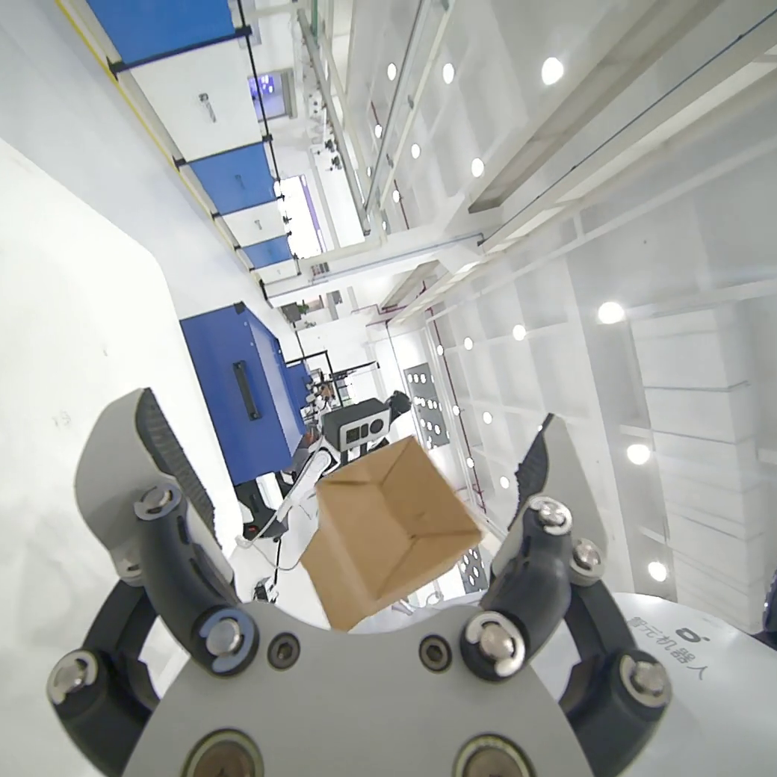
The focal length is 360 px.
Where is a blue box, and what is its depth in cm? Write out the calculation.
Location: (238, 360)
Endpoints: (221, 309), (274, 471)
Apparent size = sqrt((274 - 221)^2 + (471 - 309)^2) = 170 px
Actual size ≈ 39.3 cm
Distance from the camera = focal length * actual size / apparent size = 360 * 39.3 / 170 = 83.2 cm
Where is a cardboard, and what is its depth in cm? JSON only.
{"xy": [394, 524], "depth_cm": 23.7}
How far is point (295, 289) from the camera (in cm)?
593.3
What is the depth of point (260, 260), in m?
5.939
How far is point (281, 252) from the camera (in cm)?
597.6
